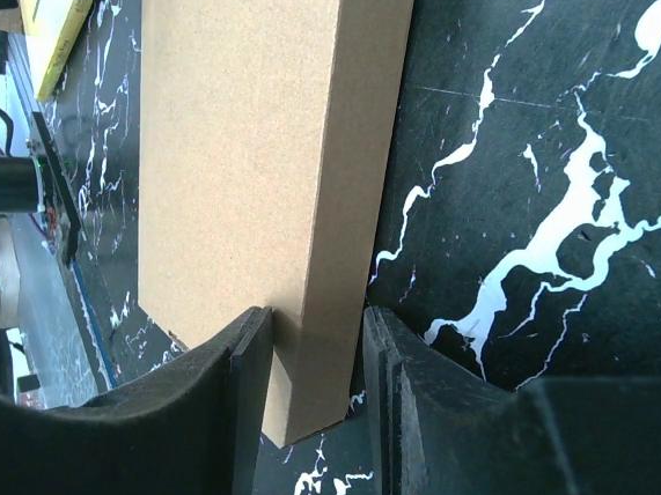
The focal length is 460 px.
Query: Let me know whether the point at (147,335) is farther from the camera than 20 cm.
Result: yes
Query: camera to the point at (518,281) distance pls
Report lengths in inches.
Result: ~4.6 in
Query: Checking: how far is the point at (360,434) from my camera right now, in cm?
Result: ~16.6 cm
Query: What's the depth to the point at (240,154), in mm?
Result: ~154 mm
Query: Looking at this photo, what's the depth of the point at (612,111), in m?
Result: ~0.097 m
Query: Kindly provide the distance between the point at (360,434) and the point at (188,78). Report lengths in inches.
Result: ~5.9 in
